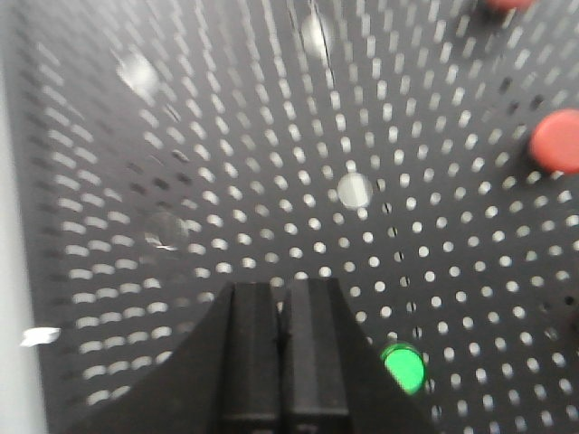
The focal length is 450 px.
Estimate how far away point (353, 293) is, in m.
0.28
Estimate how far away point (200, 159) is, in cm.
29.4
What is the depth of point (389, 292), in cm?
27.2
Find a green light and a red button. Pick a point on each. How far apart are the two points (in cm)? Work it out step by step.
Green light: at (403, 368), depth ≈ 26.0 cm
Red button: at (556, 142), depth ≈ 26.0 cm
Gap in the image plane ≈ 15.7 cm
Depth gap = 26.0 - 26.0 = 0.0 cm
Distance = √(gap in the image plane² + depth gap²) = √(15.7² + 0.0²) = 15.7 cm
